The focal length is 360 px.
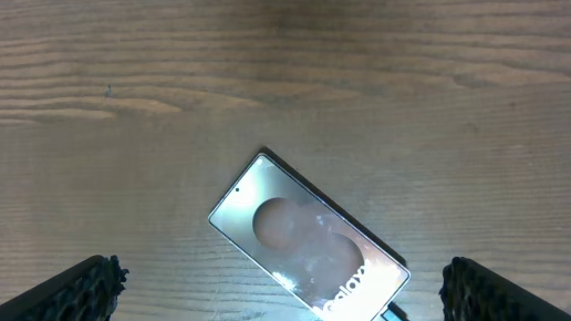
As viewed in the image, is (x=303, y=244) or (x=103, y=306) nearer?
(x=103, y=306)

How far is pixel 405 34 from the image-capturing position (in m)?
0.31

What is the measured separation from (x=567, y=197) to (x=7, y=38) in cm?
51.8

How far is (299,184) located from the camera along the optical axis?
11.88 inches

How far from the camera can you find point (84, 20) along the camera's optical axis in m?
0.32

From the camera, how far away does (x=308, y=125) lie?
12.31 inches

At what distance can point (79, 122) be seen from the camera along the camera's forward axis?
32.3 cm

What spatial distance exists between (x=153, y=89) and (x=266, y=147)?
0.12 metres

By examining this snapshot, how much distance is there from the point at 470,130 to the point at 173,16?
0.919 ft

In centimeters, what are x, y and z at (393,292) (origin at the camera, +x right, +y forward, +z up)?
(8.9, 29.9, -10.9)

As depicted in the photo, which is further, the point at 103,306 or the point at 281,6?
the point at 281,6

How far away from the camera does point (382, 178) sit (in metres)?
0.31

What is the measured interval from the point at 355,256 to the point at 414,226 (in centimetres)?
5.7

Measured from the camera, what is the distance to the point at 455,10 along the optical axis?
308 millimetres

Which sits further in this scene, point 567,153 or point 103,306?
point 567,153

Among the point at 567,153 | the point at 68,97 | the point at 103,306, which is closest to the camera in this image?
the point at 103,306

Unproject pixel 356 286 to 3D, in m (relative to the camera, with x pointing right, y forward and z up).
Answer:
(0.059, 0.301, -0.104)

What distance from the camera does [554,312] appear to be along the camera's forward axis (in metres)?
0.07

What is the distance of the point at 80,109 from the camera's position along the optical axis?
0.32 m

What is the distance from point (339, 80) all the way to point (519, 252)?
210 millimetres

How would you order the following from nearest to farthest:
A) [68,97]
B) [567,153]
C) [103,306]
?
1. [103,306]
2. [567,153]
3. [68,97]

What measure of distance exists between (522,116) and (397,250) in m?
0.16

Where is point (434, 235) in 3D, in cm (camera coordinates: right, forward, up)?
(12.6, 30.6, -6.3)
